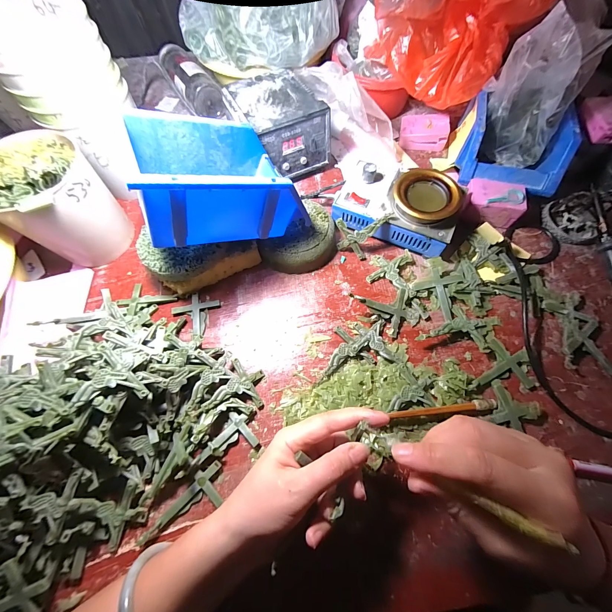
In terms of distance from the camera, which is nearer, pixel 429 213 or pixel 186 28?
pixel 429 213

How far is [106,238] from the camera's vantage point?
0.353 m

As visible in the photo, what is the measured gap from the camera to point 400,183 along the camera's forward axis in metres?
0.339

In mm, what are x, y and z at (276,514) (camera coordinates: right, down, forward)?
(-21, 144, 189)

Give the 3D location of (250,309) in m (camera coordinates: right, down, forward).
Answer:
(-0.070, 0.004, 0.346)

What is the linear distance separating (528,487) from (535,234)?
357mm

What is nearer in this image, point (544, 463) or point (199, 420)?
point (544, 463)

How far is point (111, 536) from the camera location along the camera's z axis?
0.249 meters

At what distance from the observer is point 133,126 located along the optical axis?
26.8 cm

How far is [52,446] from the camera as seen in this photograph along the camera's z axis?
21.4 cm

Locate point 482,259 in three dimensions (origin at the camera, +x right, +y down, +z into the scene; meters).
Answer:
(0.224, -0.059, 0.348)

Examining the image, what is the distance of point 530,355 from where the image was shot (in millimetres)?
304

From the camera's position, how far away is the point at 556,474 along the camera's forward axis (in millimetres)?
157

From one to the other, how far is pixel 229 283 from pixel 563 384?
40.2cm

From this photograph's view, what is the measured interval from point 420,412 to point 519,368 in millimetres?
124

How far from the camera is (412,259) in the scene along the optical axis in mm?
358

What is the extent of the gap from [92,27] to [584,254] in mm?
631

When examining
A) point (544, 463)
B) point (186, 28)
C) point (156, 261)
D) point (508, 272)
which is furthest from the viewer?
point (186, 28)

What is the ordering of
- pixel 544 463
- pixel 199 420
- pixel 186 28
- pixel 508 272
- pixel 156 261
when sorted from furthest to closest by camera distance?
pixel 186 28 > pixel 508 272 > pixel 156 261 > pixel 199 420 > pixel 544 463

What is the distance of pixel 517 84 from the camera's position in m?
0.327

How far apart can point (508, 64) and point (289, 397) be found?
463 millimetres

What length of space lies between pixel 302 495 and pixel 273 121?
39.7cm

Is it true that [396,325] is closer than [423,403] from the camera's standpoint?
No
